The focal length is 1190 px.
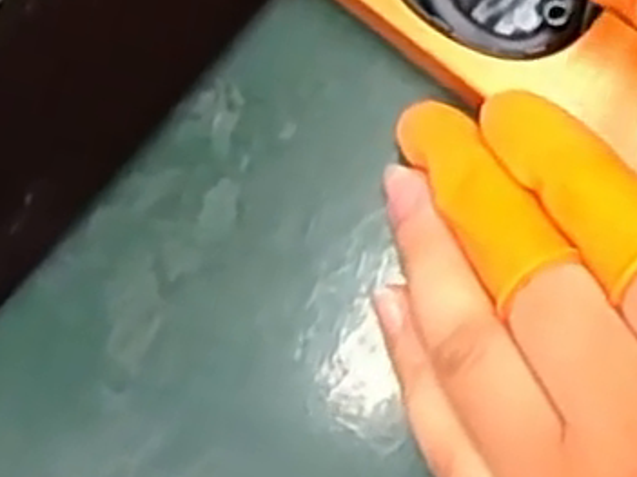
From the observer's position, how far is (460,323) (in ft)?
0.79

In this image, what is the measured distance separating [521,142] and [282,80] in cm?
6.6

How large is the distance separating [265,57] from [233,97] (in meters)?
0.01

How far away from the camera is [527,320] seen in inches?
9.18

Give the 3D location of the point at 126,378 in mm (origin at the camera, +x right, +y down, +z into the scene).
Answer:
(-42, 31, 272)

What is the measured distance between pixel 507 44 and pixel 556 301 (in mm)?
68

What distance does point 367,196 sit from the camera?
279mm

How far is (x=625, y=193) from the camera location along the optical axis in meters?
0.23

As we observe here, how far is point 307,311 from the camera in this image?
274 millimetres

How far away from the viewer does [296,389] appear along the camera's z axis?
27.1 cm

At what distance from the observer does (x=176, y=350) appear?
272mm

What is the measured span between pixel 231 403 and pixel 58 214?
0.06 m

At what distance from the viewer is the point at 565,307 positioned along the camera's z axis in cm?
23.0

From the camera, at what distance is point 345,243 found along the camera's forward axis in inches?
10.91

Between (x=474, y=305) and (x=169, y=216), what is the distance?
0.08 metres

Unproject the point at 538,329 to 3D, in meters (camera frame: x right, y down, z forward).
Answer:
(0.043, 0.018, 0.231)

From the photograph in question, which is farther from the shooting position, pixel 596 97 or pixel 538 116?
pixel 596 97

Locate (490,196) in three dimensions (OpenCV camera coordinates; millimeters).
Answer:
(36, -9, 249)

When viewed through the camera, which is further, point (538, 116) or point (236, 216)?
point (236, 216)

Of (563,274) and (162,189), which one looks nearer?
(563,274)

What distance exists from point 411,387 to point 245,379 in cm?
4.0
